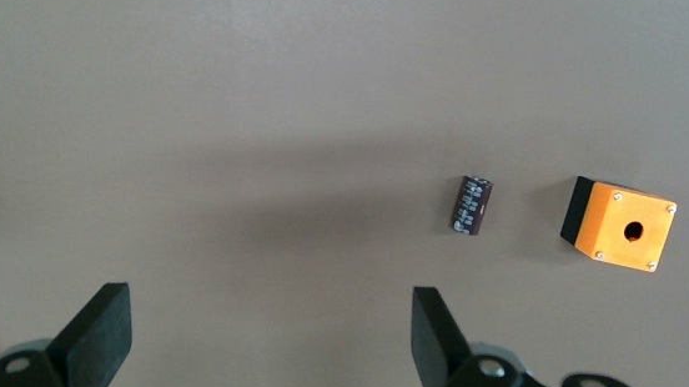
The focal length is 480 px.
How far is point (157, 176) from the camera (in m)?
0.548
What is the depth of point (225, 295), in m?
0.569
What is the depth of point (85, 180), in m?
0.547
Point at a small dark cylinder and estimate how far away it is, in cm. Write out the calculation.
Position in the image: (473, 205)
Endpoints: (462, 232), (479, 177)
Span in pixels = sqrt((479 - 462)**2 + (232 - 177)**2) = 58 px
Real span ~ 6.4 cm
Depth = focal length * real span / span in pixels = 480 * 6.4 / 58 = 53.0 cm
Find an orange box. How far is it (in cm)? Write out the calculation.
Position in the image: (619, 224)
Endpoints: (606, 263), (627, 188)
Span in pixels = sqrt((627 - 606)**2 + (263 - 188)**2) = 78 px
Real span ~ 8.2 cm
Depth = focal length * real span / span in pixels = 480 * 8.2 / 78 = 50.5 cm
